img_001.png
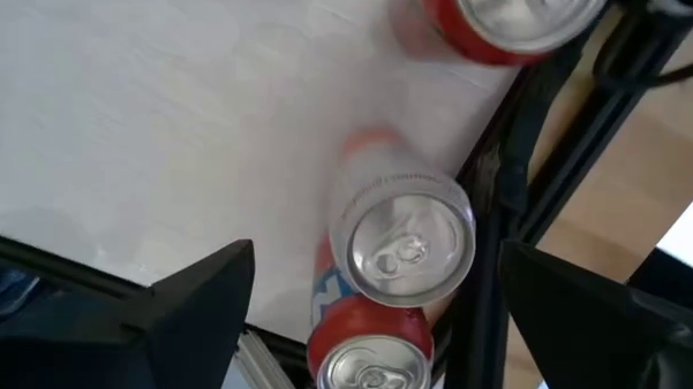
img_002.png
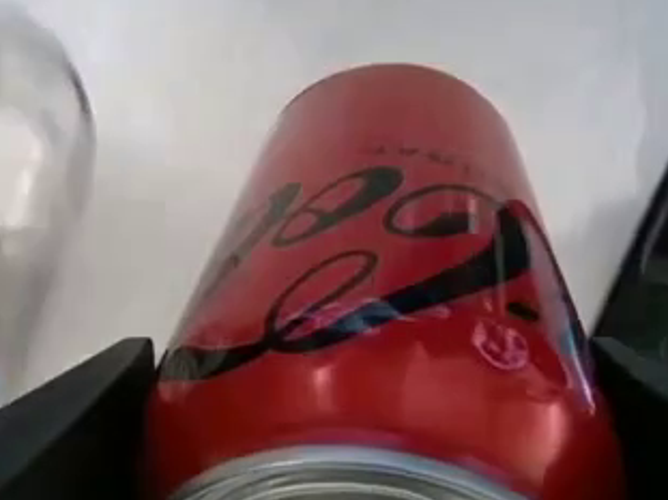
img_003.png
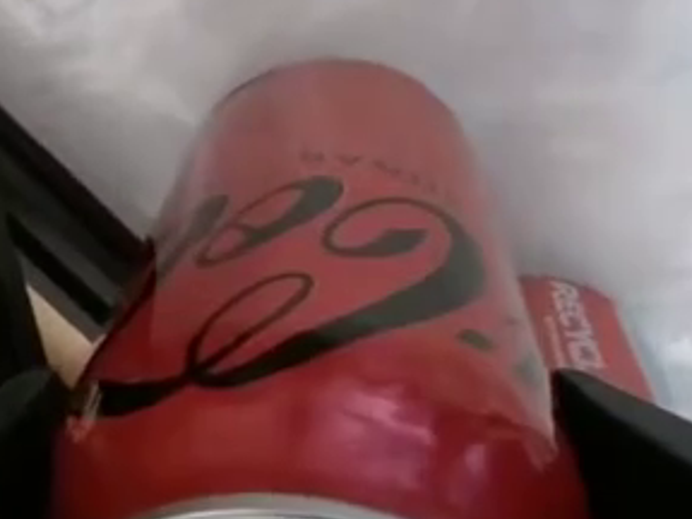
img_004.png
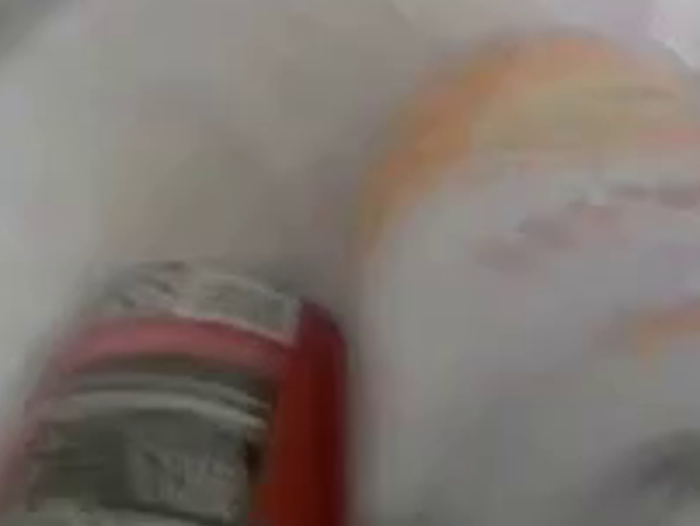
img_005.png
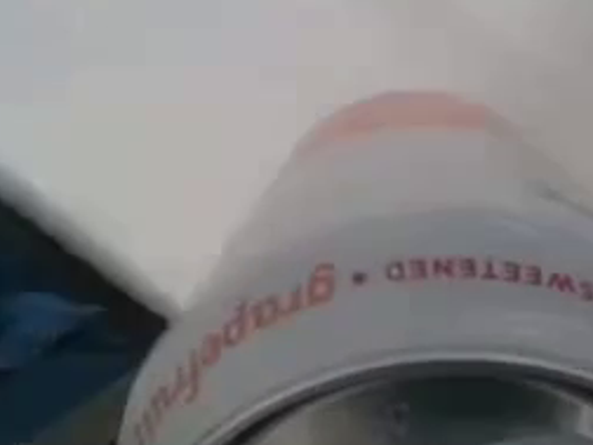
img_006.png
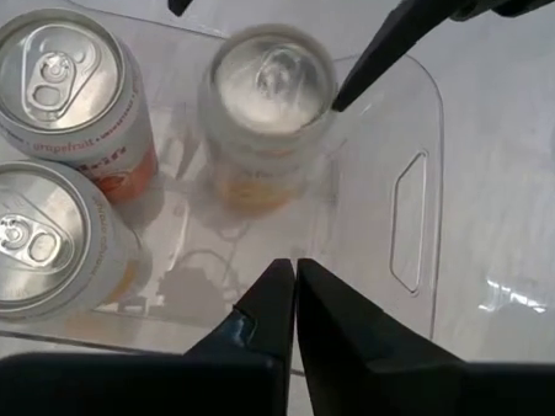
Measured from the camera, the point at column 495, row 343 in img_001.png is 7.0 inches away.
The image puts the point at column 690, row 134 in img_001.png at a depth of 10.4 inches.
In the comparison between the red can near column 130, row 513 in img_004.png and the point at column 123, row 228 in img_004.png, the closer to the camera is the red can near column 130, row 513 in img_004.png.
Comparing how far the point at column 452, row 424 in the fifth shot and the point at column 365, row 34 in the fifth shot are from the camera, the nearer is the point at column 452, row 424 in the fifth shot.
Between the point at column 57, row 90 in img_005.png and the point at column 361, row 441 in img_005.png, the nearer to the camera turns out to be the point at column 361, row 441 in img_005.png.
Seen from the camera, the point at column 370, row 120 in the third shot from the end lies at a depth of 7.7 inches.
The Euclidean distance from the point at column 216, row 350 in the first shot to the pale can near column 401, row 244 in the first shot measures 3.9 inches.
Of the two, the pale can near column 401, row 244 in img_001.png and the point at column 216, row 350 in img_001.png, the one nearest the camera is the point at column 216, row 350 in img_001.png.
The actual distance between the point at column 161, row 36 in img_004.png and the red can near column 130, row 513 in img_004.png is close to 3.5 inches.
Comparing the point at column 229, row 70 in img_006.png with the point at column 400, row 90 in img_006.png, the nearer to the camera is the point at column 229, row 70 in img_006.png.
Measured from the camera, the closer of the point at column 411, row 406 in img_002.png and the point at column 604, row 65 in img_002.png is the point at column 411, row 406 in img_002.png.
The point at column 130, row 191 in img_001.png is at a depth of 10.8 inches.
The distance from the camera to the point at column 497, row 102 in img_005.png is 8.9 inches.
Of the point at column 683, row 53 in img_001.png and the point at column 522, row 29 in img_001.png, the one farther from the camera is the point at column 683, row 53 in img_001.png.
